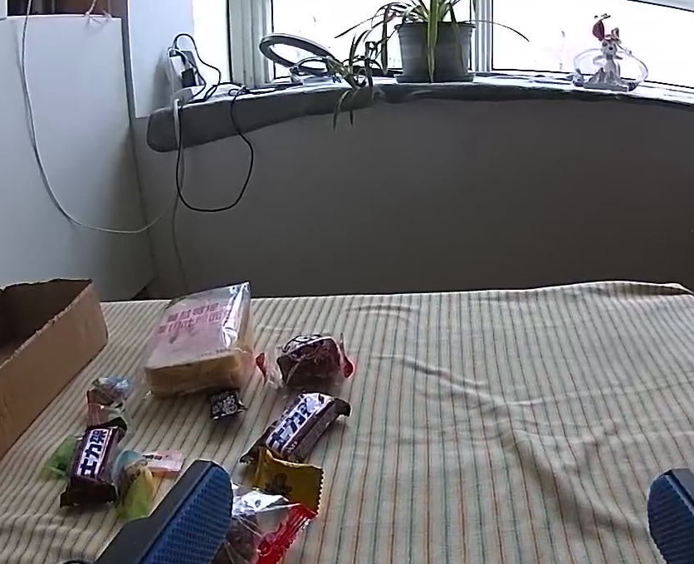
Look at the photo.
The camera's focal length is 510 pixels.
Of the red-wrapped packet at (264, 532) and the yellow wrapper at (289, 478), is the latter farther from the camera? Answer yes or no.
yes

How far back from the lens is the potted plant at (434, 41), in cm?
77.4 centimeters

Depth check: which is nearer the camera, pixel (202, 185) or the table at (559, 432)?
the table at (559, 432)

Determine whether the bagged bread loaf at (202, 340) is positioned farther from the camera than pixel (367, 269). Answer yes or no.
no

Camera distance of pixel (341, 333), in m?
0.453 meters

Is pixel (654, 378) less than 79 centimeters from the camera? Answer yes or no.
yes

